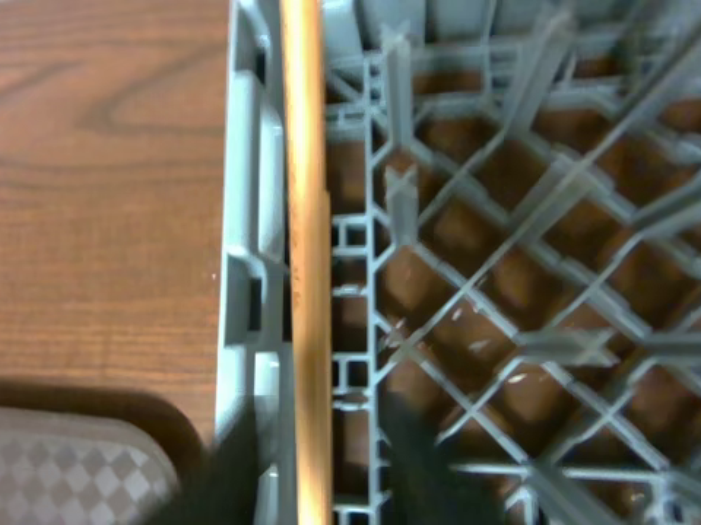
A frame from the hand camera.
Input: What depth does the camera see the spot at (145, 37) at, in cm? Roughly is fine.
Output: 29 cm
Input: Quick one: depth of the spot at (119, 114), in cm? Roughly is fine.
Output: 28 cm
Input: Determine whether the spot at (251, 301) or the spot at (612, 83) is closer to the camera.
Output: The spot at (251, 301)
